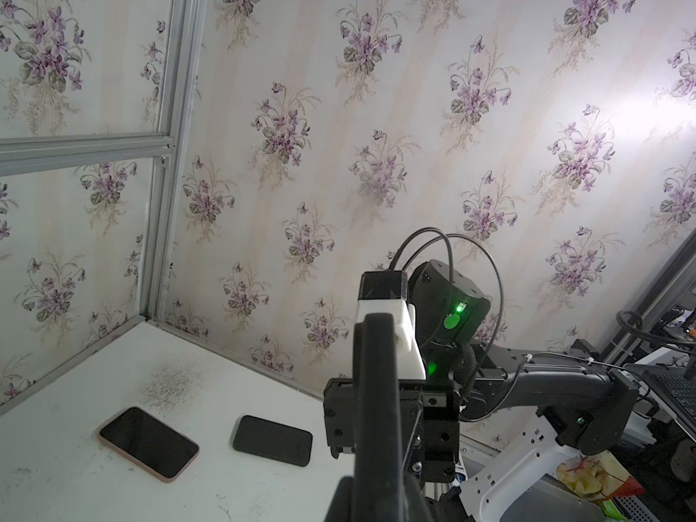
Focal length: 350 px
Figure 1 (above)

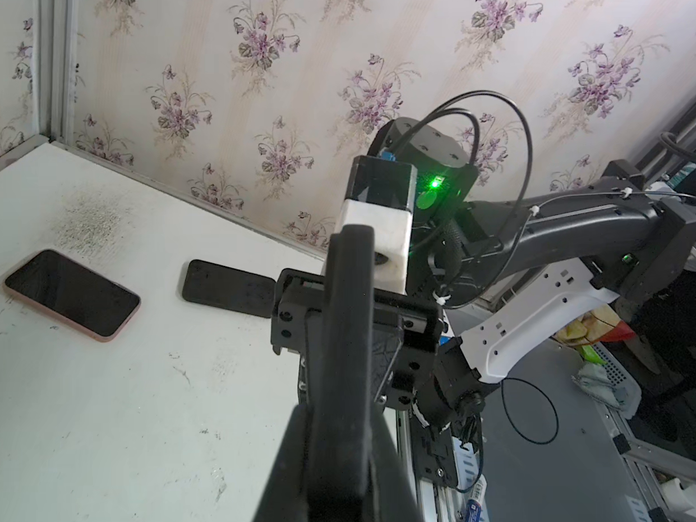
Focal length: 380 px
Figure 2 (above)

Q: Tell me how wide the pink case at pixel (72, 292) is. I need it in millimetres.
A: 73 millimetres
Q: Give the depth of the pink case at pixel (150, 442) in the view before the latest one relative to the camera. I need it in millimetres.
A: 596 millimetres
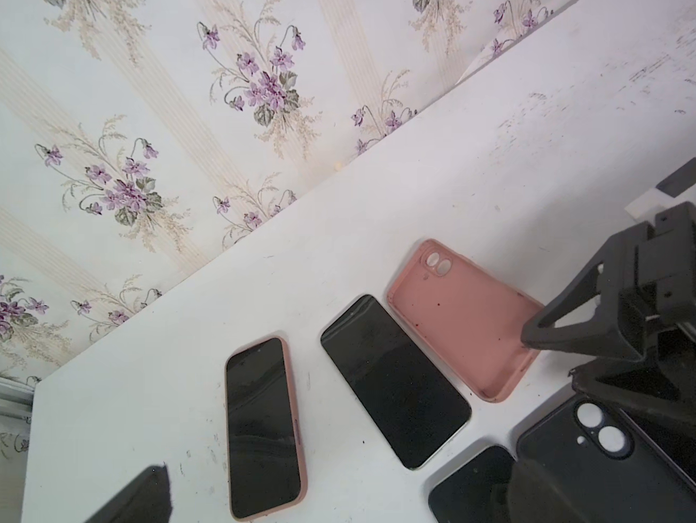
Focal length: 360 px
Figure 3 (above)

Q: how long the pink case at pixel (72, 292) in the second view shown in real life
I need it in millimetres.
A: 152 millimetres
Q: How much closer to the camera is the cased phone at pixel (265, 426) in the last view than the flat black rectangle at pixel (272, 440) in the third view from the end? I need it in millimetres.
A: 352 millimetres
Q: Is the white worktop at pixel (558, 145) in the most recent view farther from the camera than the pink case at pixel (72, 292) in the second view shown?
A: no
